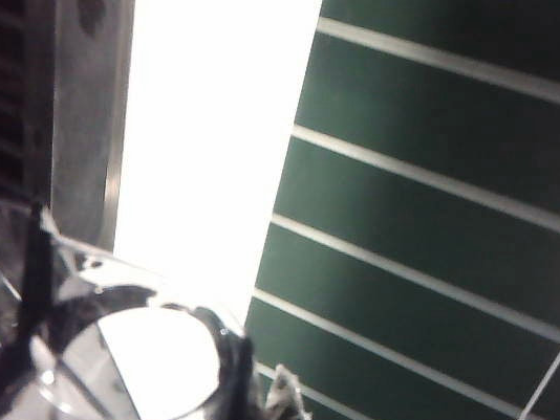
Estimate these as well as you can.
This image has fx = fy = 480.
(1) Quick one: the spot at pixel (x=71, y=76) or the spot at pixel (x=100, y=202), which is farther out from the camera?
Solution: the spot at pixel (x=100, y=202)
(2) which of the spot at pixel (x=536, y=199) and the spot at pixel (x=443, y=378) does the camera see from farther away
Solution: the spot at pixel (x=443, y=378)
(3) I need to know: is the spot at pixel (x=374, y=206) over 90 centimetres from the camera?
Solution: no
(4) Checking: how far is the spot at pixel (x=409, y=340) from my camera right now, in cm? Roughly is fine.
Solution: about 38 centimetres
